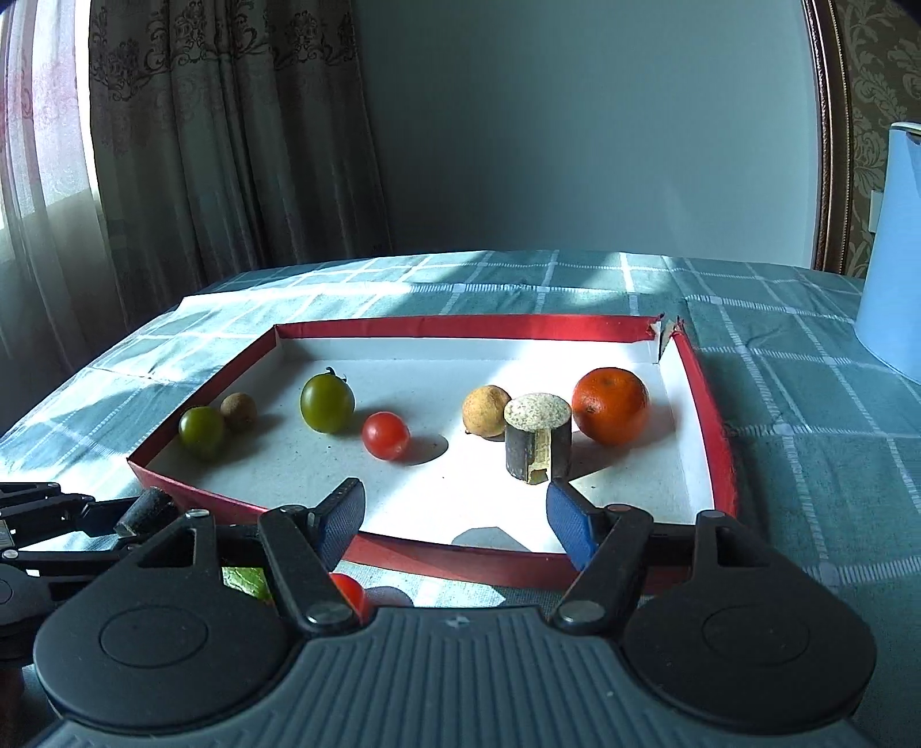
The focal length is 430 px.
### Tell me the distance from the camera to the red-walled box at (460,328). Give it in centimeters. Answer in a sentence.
The range from the camera to the red-walled box at (460,328) is 31.1 centimeters.

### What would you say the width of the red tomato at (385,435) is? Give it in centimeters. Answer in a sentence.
The breadth of the red tomato at (385,435) is about 2.7 centimeters.

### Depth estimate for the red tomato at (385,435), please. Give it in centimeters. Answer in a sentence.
In this image, the depth of the red tomato at (385,435) is roughly 22.6 centimeters.

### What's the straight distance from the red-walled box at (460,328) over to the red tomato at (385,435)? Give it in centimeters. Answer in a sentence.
distance from the red-walled box at (460,328) to the red tomato at (385,435) is roughly 11.6 centimeters

